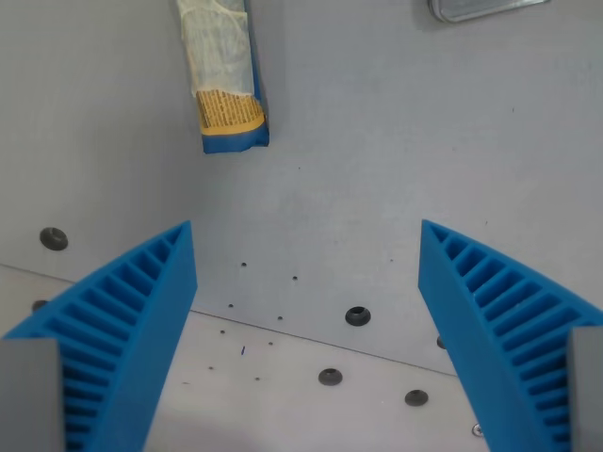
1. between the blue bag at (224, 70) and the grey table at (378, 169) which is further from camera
I'd go with the grey table.
